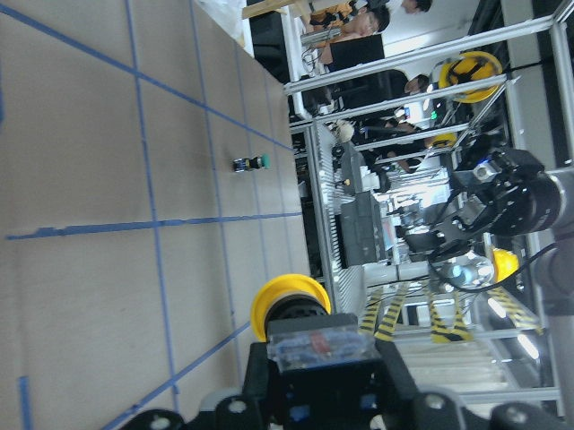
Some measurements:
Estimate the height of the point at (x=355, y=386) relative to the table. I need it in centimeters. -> 34.8 cm
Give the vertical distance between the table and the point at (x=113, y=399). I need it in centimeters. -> 0.0 cm
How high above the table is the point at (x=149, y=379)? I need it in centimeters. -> 0.0 cm
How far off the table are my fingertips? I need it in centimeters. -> 33.1 cm
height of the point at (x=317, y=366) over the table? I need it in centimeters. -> 33.8 cm
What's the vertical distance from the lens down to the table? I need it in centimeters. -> 36.9 cm
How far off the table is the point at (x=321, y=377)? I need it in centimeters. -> 33.9 cm
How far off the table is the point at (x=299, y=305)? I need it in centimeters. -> 32.1 cm
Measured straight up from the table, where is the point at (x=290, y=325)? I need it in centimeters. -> 32.4 cm
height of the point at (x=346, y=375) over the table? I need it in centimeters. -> 34.6 cm
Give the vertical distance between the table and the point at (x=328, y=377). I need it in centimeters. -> 34.1 cm
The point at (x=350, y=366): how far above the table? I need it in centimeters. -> 34.7 cm
